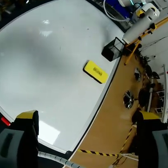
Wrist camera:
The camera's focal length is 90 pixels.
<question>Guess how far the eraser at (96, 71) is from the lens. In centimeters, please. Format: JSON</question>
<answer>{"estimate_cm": 36.3}</answer>
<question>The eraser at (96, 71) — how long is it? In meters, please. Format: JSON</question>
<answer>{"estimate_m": 0.114}</answer>
